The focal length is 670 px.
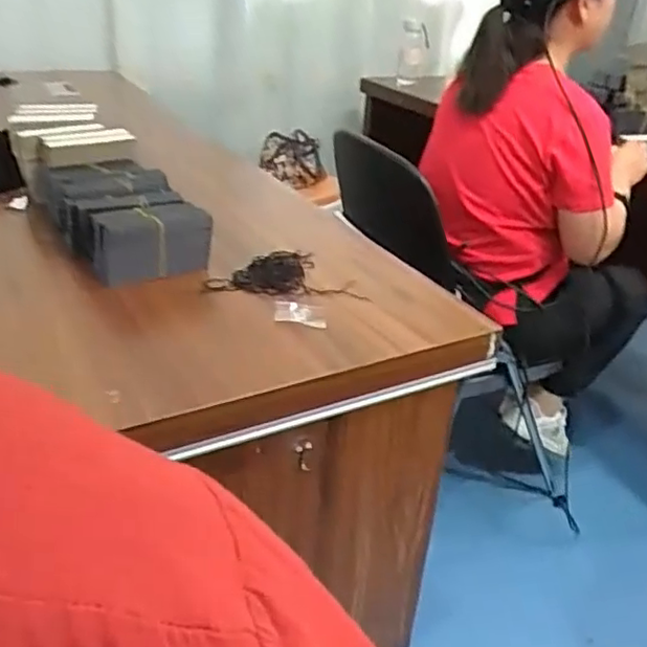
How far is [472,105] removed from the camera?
127.0cm

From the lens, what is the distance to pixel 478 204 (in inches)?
49.53

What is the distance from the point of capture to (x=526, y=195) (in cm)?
121.0

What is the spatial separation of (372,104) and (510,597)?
1.85 metres

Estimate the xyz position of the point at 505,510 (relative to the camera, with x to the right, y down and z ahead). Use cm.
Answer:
(44.6, 45.9, 163.9)

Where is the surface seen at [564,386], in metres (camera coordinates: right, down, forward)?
(0.577, 0.151, 1.596)

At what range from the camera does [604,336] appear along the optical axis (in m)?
1.49

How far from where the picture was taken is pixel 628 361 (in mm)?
2035

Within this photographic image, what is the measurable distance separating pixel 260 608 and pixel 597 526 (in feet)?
5.47

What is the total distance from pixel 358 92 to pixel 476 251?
1484 millimetres

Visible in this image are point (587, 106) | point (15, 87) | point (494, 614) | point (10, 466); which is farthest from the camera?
point (15, 87)

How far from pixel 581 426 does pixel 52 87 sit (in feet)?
5.86

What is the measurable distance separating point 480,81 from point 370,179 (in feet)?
1.36

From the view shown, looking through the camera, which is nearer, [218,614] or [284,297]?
[218,614]

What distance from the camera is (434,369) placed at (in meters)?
0.75

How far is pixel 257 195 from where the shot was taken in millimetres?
1339

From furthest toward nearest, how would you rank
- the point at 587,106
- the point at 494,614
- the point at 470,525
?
the point at 470,525
the point at 494,614
the point at 587,106

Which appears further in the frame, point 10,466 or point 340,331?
point 340,331

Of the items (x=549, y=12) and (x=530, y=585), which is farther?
(x=530, y=585)

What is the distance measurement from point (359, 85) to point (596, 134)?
5.101 ft

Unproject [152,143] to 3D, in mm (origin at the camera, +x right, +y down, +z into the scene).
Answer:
(-375, -393, 1461)

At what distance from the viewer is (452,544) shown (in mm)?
1450

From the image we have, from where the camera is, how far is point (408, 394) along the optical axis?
29.53 inches
